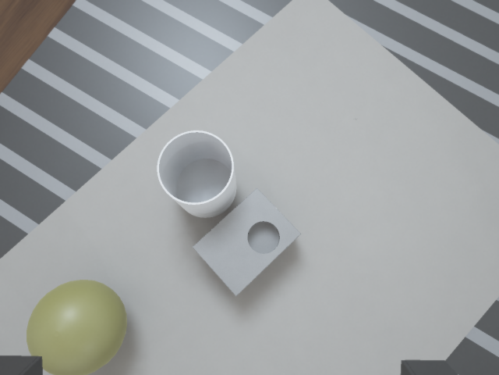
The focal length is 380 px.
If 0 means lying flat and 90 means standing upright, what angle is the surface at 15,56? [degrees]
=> 90 degrees.
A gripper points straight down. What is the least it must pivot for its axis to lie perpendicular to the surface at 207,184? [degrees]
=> 0 degrees.
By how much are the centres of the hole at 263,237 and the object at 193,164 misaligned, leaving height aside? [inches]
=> 3 inches.
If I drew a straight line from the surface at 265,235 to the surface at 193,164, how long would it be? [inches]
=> 4 inches.
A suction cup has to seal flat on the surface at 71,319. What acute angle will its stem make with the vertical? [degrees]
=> 22 degrees.
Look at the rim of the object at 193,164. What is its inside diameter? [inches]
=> 2 inches.
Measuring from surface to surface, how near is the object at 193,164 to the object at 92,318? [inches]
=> 3 inches.
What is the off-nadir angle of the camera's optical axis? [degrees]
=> 12 degrees.
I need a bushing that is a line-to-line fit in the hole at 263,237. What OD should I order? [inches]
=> 1 inch.
